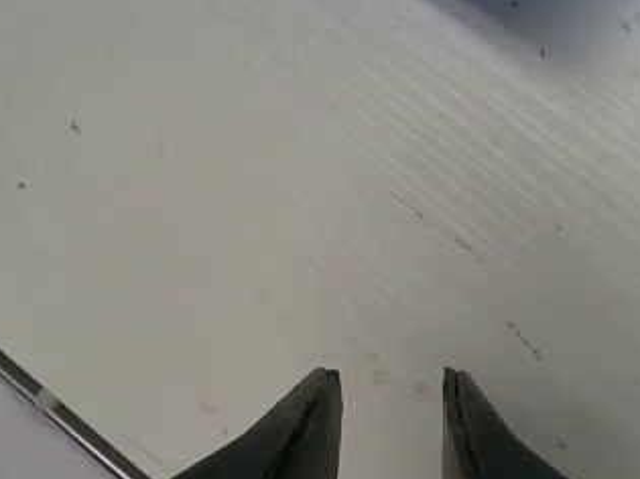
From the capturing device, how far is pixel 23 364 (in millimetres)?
337

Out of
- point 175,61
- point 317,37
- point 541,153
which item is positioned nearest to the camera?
point 541,153

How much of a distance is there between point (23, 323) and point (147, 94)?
0.365ft

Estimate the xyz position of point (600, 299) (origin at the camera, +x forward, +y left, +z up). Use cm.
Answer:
(23.7, -8.6, -1.8)

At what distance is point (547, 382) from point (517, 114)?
0.086 m

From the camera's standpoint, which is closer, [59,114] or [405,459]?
[405,459]

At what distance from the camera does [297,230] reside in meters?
0.276

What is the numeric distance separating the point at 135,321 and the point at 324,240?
86 millimetres

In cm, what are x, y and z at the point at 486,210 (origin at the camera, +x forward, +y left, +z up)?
(24.7, -5.2, 0.9)

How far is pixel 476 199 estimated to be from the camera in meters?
0.248

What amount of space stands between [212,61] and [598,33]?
4.98 inches

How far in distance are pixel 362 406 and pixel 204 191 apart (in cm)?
9.4

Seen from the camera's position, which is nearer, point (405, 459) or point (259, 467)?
point (259, 467)

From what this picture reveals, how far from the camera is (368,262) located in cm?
26.7

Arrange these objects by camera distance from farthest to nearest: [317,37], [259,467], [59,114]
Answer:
[59,114] > [317,37] > [259,467]

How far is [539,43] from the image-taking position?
9.15 inches

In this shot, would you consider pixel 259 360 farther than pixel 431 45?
Yes

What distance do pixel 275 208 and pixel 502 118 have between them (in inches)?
3.29

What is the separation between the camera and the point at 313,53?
262 mm

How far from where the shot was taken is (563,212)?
0.779 feet

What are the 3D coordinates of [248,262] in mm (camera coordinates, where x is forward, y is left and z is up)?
(286, 24, -9)

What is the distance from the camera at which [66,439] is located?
1.093 feet

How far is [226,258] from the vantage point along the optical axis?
0.289 meters
